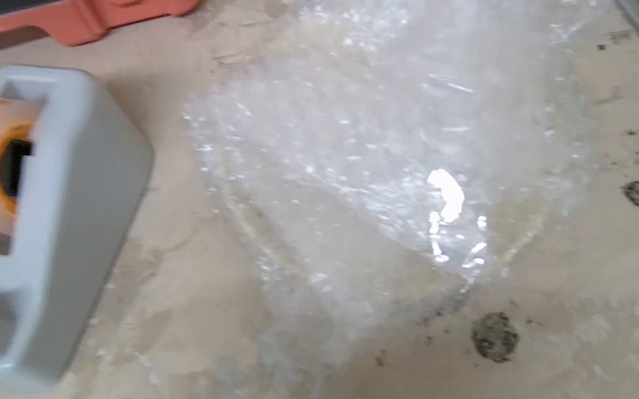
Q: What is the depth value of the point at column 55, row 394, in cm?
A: Along the camera's viewing axis, the point at column 55, row 394 is 17.5 cm out.
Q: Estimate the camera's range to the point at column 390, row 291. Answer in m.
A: The depth of the point at column 390, row 291 is 0.153 m.
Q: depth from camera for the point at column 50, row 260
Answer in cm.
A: The point at column 50, row 260 appears at a camera distance of 17.0 cm.
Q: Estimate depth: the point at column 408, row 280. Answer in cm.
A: Measured from the camera, the point at column 408, row 280 is 15.6 cm away.
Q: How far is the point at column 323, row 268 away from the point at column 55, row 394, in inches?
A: distance from the point at column 323, row 268 to the point at column 55, row 394 is roughly 4.7 in
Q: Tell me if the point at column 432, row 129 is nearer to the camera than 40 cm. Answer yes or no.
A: yes
